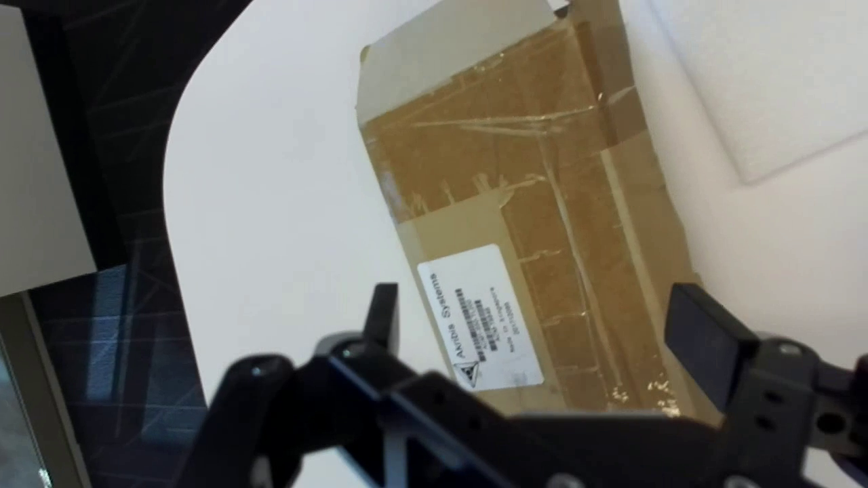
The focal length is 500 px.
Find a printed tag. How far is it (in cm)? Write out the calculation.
Position in the image: (465, 278)
Edges: (456, 254), (503, 388)
Span in pixels = √((503 - 456)² + (388 - 254)²) = 142 px
True span ≈ 7.4 cm
Distance = focal length · true span / span in pixels = 500 · 7.4 / 142 = 26.1 cm
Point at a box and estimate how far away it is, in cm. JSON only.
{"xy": [498, 109], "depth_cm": 21.6}
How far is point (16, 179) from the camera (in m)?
1.273
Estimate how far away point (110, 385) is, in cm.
161.4
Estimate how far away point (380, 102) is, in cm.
24.8
